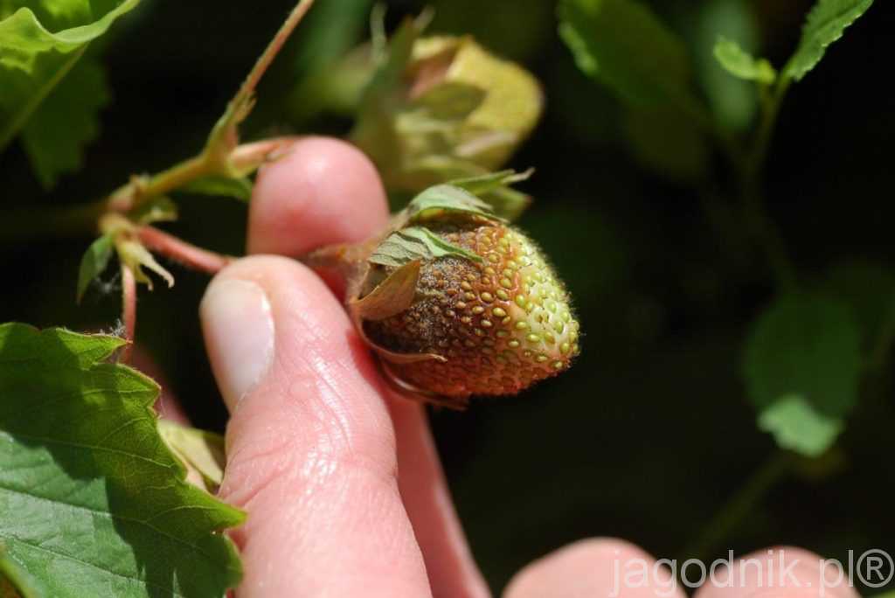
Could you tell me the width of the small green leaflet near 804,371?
16 millimeters
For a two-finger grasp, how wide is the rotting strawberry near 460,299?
25 millimeters
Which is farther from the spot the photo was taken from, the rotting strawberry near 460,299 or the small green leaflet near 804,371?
The small green leaflet
